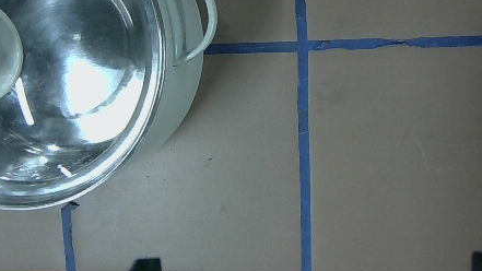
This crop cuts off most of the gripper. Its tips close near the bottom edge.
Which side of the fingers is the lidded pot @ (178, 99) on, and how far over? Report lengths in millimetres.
Left 93 millimetres
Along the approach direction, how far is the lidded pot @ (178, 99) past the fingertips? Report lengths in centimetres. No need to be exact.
26 centimetres
